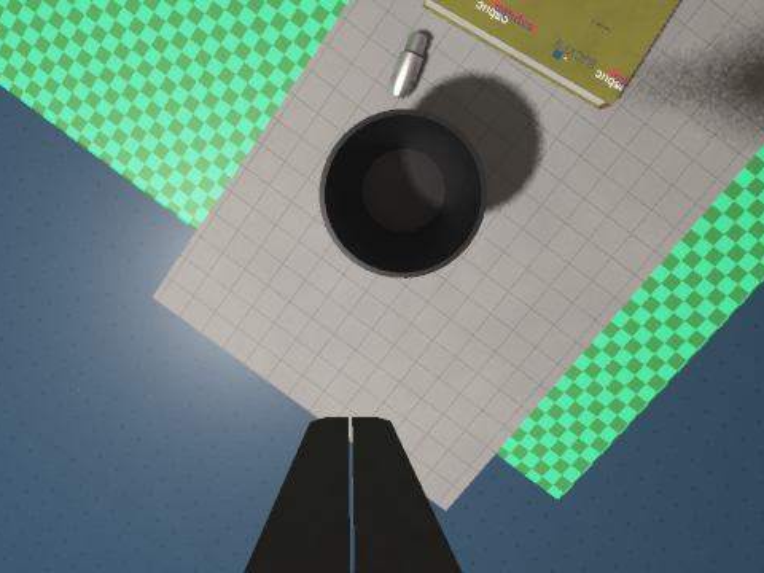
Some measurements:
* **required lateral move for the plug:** Right
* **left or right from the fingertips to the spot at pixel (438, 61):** Right
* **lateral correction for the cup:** Right 4 cm
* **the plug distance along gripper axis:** 33 cm
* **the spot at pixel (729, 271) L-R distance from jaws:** Right 26 cm
